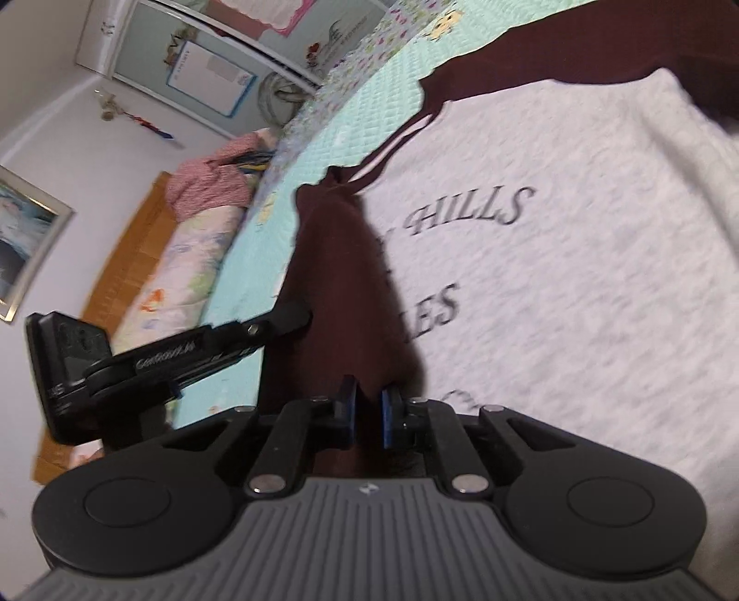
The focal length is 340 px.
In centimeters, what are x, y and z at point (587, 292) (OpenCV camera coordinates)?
(7.5, -0.3, 10.4)

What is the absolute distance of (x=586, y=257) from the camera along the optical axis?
10.9cm

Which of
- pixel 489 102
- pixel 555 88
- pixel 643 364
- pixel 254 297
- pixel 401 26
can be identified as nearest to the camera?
pixel 643 364

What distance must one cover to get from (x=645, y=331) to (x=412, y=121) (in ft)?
0.939

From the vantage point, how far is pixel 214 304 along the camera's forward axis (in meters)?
0.876

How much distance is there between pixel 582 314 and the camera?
0.103 m

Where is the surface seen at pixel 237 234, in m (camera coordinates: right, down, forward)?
(-0.482, -0.241, 1.144)

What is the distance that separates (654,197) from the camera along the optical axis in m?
0.088

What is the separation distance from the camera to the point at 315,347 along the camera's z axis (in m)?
0.192

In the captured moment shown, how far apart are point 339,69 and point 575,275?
4.112ft

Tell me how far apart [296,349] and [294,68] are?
2272mm

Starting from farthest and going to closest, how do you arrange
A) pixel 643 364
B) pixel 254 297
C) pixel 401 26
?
pixel 401 26 → pixel 254 297 → pixel 643 364

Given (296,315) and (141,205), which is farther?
(141,205)

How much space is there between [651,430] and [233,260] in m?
0.947

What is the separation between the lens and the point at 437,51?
14.32 inches

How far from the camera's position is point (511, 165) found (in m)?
0.162

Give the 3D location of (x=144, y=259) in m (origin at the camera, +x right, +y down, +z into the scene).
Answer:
(-1.113, -0.207, 1.409)

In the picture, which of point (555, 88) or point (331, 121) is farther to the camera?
point (331, 121)

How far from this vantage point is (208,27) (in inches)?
58.73

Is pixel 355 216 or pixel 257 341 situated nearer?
pixel 257 341

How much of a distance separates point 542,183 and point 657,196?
0.059 meters

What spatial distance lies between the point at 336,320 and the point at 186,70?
2.582 m

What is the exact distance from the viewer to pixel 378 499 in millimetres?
56
